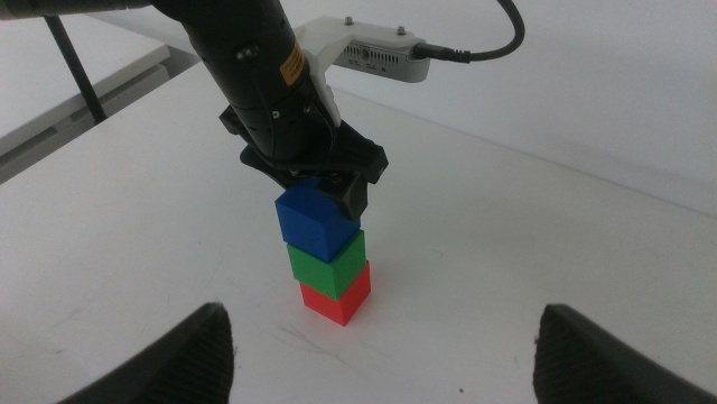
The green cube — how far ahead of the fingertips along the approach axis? 29.1cm
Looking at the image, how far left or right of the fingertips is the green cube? left: 3.5cm
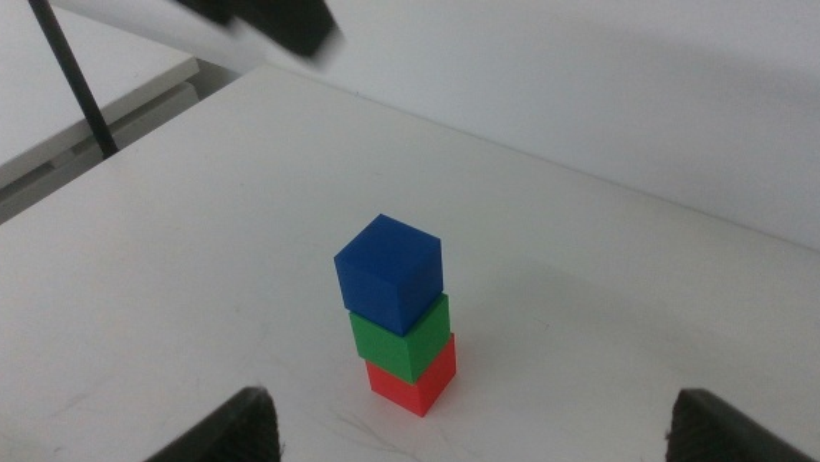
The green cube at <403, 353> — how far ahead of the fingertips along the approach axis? 28.9cm
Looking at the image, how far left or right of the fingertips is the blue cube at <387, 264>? left: 4.1cm
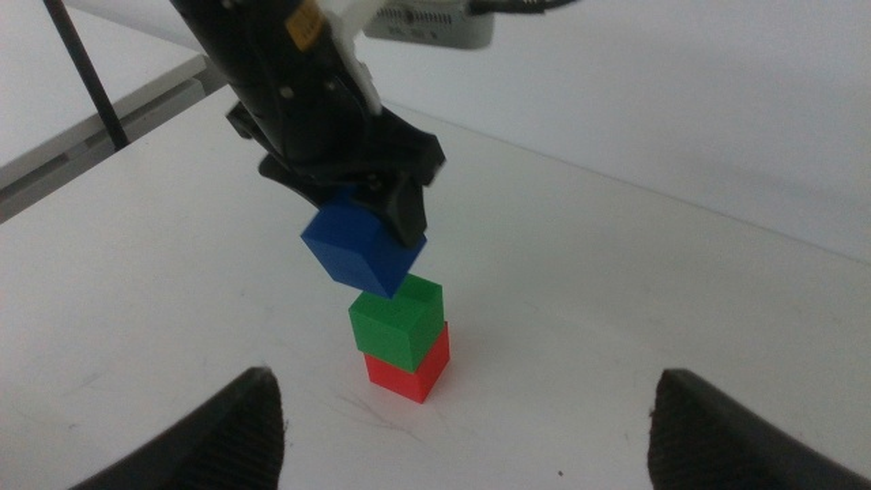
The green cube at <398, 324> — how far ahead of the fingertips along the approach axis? 28.9cm
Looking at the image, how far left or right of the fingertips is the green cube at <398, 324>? left: 3.5cm
